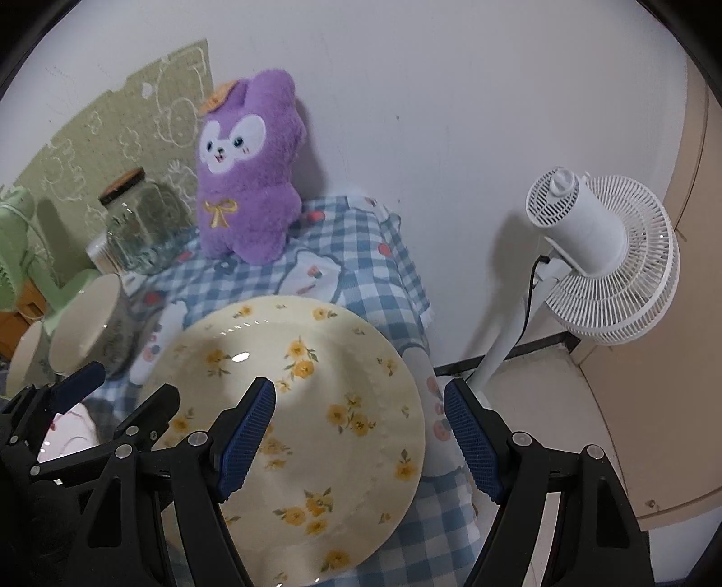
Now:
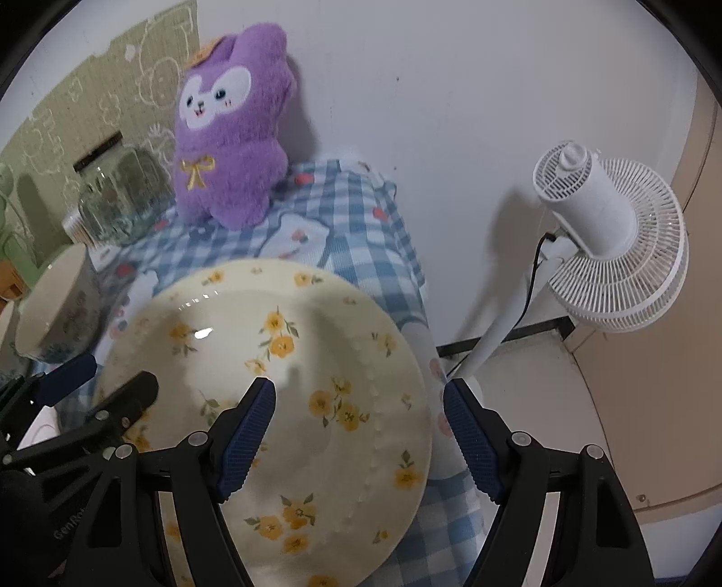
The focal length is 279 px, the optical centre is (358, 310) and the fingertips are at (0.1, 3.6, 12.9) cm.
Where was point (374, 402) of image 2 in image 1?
[380, 412]
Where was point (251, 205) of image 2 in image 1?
[270, 243]
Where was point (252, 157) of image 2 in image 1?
[269, 201]
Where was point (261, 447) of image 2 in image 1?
[287, 450]
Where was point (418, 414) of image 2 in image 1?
[414, 421]
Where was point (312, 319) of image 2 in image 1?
[328, 347]
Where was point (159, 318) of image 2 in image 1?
[197, 345]
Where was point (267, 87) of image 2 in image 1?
[280, 136]
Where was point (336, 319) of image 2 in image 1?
[348, 347]
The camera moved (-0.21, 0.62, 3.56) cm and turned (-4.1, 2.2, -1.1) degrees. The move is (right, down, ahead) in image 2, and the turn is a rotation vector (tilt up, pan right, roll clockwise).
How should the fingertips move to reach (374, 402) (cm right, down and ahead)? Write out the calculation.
Same point in image 1: (380, 412)
Lens distortion: too large to triangulate
Estimated depth ≈ 12.4 cm
Right of the camera ≈ 0.7 cm
Down from the camera ≈ 4.3 cm
Offset = (right, down, depth) − fingertips = (0.7, 4.3, 12.4) − (0.1, 3.6, 12.9) = (0.6, 0.7, -0.5) cm
Would the fingertips close on that exact spot? yes
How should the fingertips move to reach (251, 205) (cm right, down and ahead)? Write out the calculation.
Same point in image 1: (270, 243)
Lens distortion: too large to triangulate
Estimated depth ≈ 23.5 cm
Right of the camera ≈ -10.1 cm
Down from the camera ≈ -9.9 cm
Offset = (right, down, depth) − fingertips = (-10.1, -9.9, 23.5) − (0.1, 3.6, 12.9) = (-10.2, -13.5, 10.6) cm
Would the fingertips close on that exact spot? no
